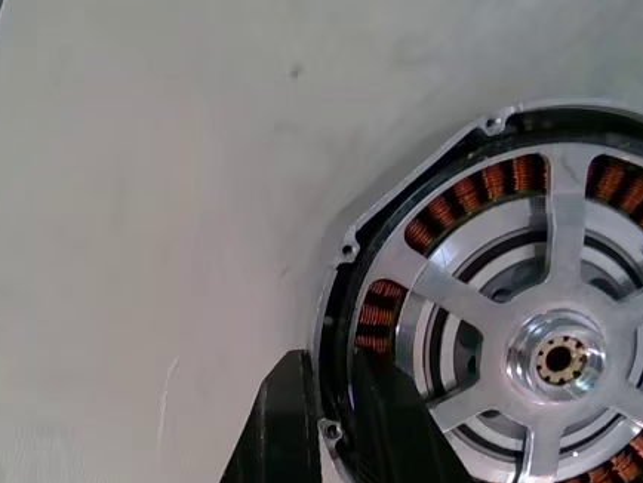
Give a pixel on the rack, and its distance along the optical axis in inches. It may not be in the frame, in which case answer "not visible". not visible
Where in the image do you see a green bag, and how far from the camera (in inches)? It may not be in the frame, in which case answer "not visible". not visible
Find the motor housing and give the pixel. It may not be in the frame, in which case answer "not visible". (540, 359)
